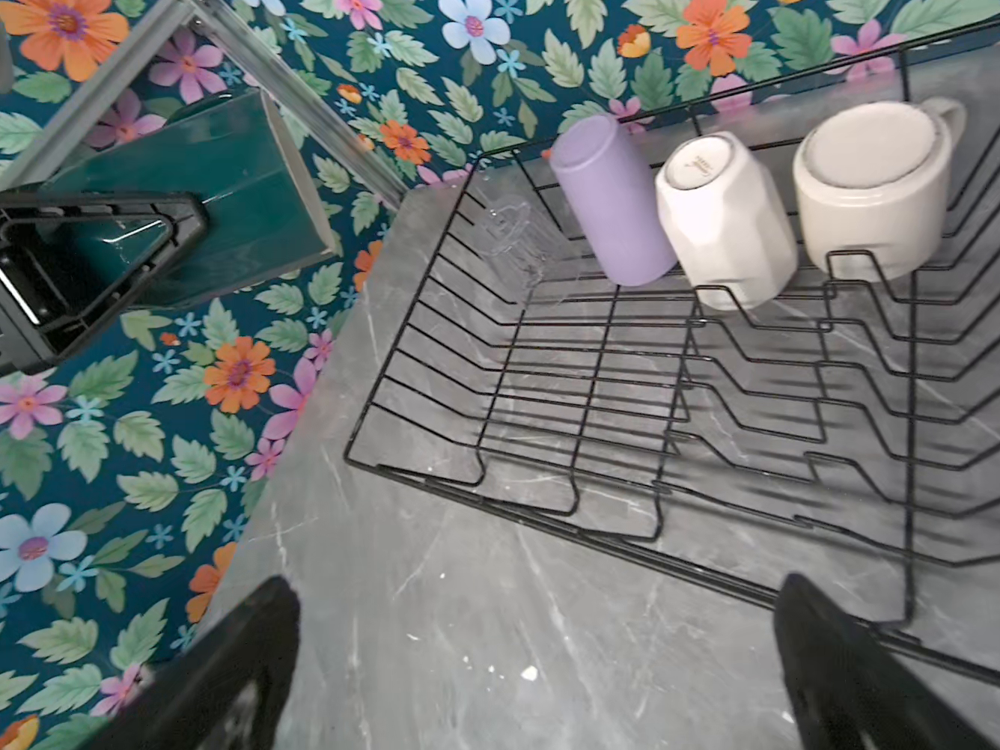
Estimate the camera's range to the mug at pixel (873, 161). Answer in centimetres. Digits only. 30.0
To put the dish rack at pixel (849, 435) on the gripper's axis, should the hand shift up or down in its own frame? down
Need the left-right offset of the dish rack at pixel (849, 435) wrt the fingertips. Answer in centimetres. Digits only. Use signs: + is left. -21.5
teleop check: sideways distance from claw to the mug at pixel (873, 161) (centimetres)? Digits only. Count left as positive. -20.8
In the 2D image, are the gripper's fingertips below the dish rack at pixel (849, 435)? yes
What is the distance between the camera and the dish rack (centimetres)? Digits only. 33.3
